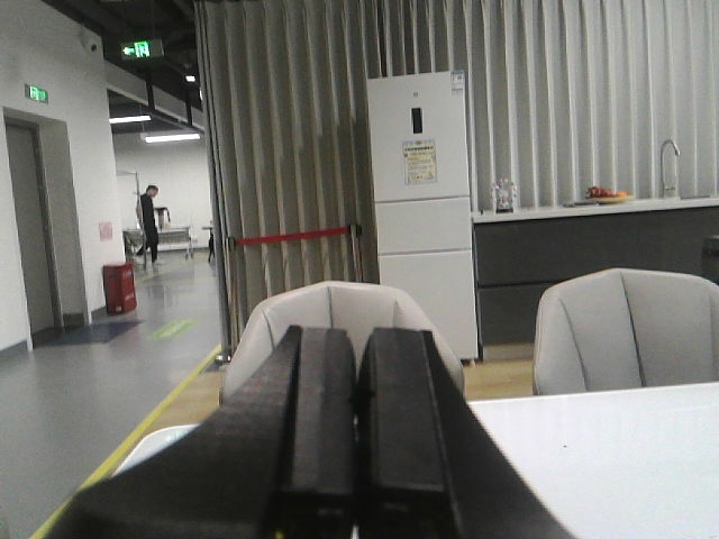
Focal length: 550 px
[request] How far away does the surface at (357, 285) sit from the point where this was shot? No need to be exact.
[reply] Close to 50 inches.
[request] Work out which of the surface at (435, 502) and the surface at (640, 319) is closer to the camera.
[reply] The surface at (435, 502) is closer to the camera.
[request] Is the surface at (553, 332) set back farther from the camera than the surface at (301, 359)? Answer yes or no.
[reply] yes
[request] Guess how far the surface at (683, 490) is from the lens. No need to be exact.
[reply] It's 25 inches away.
[request] Report the depth value at the surface at (318, 491). No need to be exact.
[reply] I'd say 3 inches.
[request] distance the surface at (435, 502) and the surface at (683, 490)
No need to be exact.
[reply] approx 28 inches
